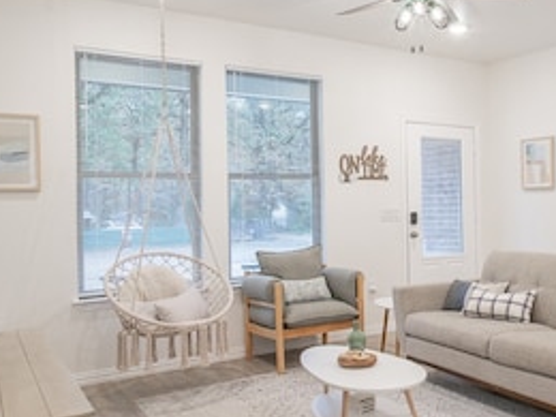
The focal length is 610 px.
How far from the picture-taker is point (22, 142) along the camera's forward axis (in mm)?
4554

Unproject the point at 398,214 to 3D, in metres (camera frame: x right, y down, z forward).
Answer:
(1.19, 0.06, 5.76)

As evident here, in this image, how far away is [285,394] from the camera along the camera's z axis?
4.01 metres

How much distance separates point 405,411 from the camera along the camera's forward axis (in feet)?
10.2

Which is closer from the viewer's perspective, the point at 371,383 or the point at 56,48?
the point at 371,383

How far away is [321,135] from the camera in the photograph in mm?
5479

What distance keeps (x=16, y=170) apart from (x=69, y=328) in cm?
114

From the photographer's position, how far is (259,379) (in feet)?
14.5

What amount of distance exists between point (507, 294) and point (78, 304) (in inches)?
118

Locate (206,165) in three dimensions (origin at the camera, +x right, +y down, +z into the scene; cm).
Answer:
(-51, -34, 502)

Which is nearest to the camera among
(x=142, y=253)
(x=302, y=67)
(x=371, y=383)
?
(x=371, y=383)

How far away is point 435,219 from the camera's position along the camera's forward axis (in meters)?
6.04

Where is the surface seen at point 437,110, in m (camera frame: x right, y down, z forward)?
(1.65, -1.01, 6.03)

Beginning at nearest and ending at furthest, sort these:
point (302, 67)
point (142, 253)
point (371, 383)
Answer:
point (371, 383) → point (142, 253) → point (302, 67)

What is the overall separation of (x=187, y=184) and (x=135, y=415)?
1730 mm

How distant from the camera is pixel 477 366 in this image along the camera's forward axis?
341 centimetres

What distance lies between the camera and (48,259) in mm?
4615

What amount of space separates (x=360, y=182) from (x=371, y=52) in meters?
1.25

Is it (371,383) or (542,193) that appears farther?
(542,193)

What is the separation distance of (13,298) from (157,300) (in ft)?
2.94

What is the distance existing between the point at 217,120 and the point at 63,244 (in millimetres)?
1430

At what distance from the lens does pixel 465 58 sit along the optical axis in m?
6.14

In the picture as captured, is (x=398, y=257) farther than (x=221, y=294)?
Yes
